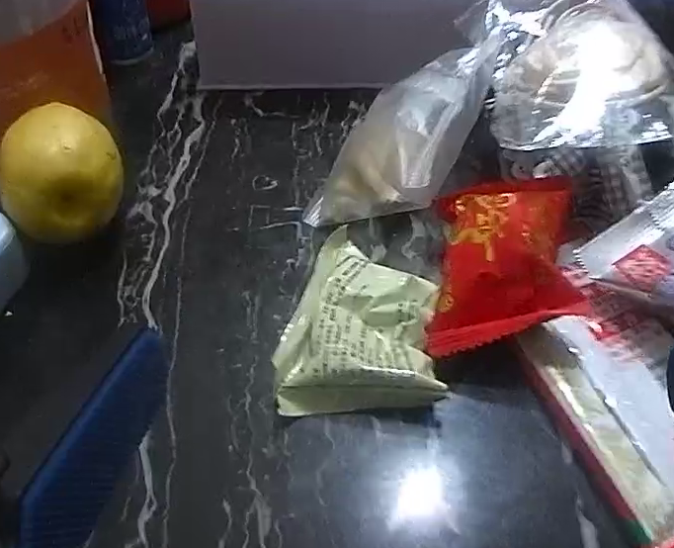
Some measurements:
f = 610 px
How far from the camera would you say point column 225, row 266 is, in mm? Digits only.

232

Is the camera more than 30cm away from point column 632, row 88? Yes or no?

no

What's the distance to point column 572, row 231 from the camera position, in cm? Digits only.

20.9

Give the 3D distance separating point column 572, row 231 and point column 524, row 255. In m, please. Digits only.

0.037

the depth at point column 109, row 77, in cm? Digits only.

31.9

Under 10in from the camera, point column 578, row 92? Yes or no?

yes

